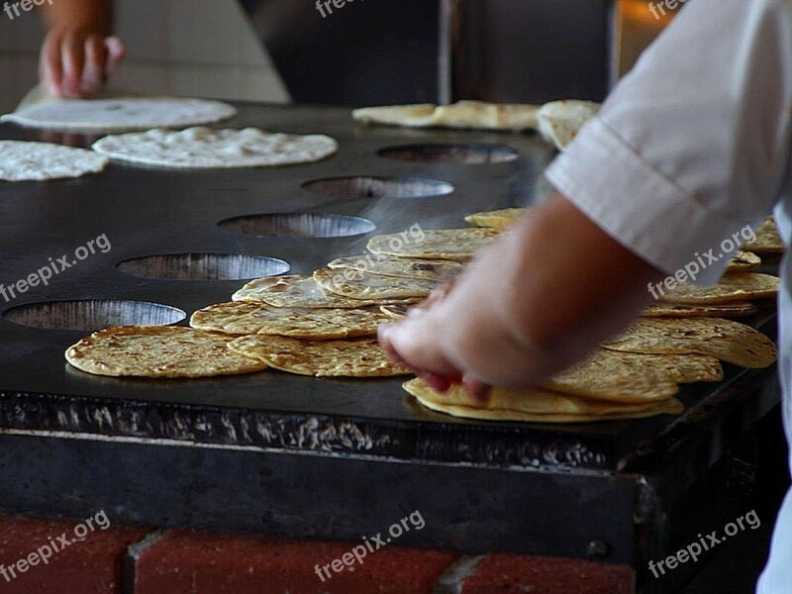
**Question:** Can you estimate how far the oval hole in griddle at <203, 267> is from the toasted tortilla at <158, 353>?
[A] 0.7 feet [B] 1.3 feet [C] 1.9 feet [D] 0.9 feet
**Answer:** [B]

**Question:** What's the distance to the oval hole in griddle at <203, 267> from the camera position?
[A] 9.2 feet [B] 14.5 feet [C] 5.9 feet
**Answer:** [C]

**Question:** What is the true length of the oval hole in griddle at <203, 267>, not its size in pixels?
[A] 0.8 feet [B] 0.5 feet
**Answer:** [B]

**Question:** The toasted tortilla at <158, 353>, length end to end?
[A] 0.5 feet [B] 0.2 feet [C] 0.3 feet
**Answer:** [A]

